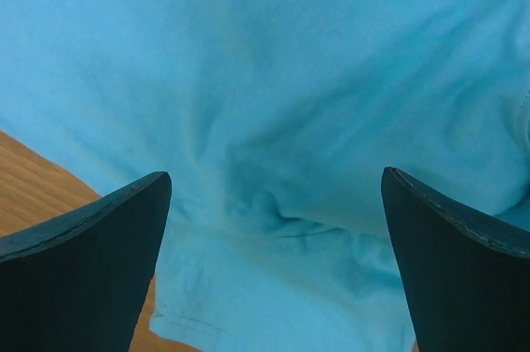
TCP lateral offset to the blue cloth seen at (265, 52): left 0.6 centimeters
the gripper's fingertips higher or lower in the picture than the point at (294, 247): higher
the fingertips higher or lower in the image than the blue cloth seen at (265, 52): lower
